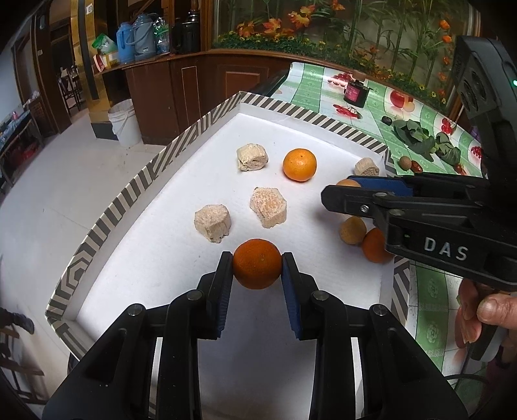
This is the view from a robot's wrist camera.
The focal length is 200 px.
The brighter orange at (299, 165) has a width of three centimetres.
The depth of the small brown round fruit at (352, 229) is fifteen centimetres.
